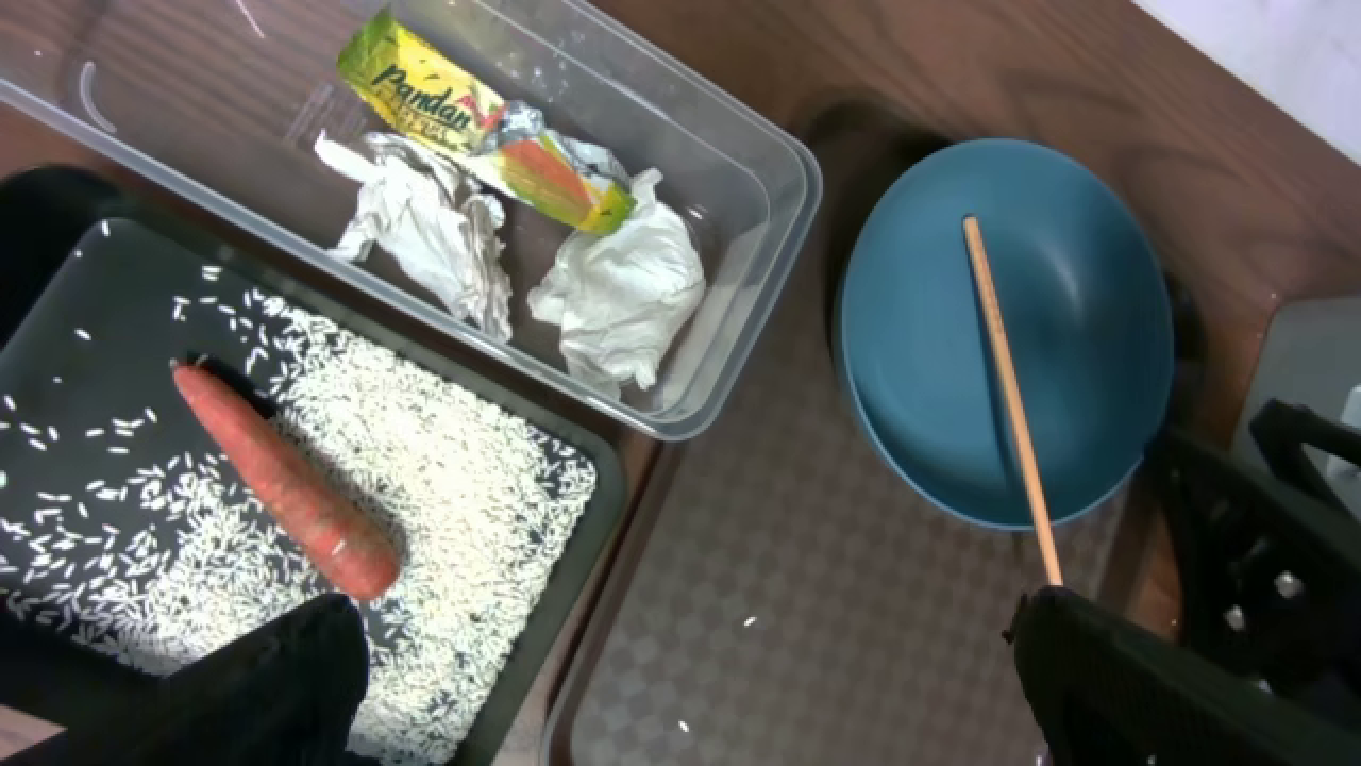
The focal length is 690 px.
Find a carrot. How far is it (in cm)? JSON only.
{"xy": [343, 541], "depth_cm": 29.3}
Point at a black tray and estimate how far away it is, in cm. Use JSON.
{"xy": [58, 203], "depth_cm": 27.4}
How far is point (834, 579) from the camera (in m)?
0.374
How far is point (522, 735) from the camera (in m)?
0.330
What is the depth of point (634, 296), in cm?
32.9
